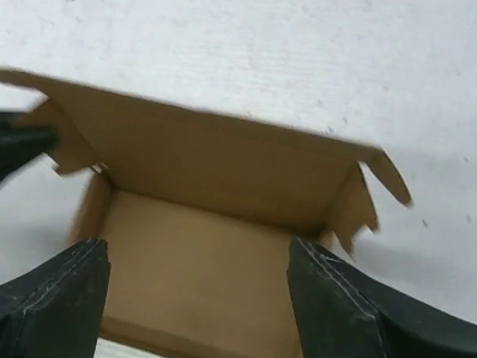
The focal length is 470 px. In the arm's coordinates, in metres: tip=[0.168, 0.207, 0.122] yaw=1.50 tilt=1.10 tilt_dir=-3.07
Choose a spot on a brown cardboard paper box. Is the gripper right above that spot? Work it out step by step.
Brown cardboard paper box: at (199, 196)
Going straight down, the gripper lands at: (250, 249)
Offset right in the picture ≈ -0.024 m
Offset up in the picture ≈ 0.027 m
Picture right, in the arm's axes = (cos(yaw), sin(yaw)) = (cos(1.50), sin(1.50)) = (0.071, 0.997)
Picture up, in the arm's axes = (-sin(yaw), cos(yaw)) = (-0.997, 0.071)
Move = offset right · picture right + offset up · picture up = -0.024 · (0.071, 0.997) + 0.027 · (-0.997, 0.071) = (-0.029, -0.022) m
Target = tip + move = (0.168, 0.207) + (-0.029, -0.022) = (0.139, 0.185) m
Length of the move = √((-0.029)² + (-0.022)²) = 0.036 m
Lined up (within 0.02 m)? 0.036 ≥ 0.02, so no
